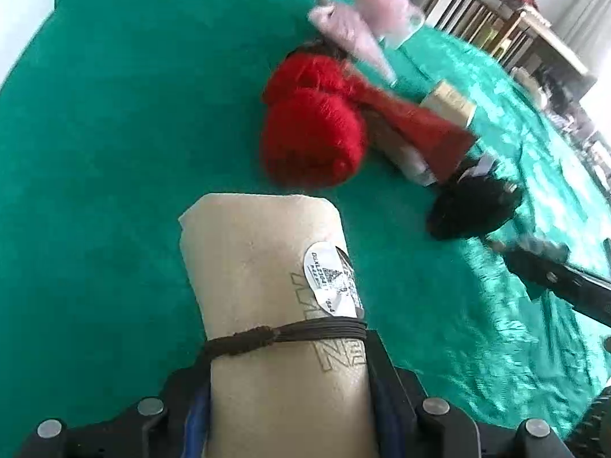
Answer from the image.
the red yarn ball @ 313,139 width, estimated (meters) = 0.060
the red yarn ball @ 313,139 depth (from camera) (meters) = 0.188
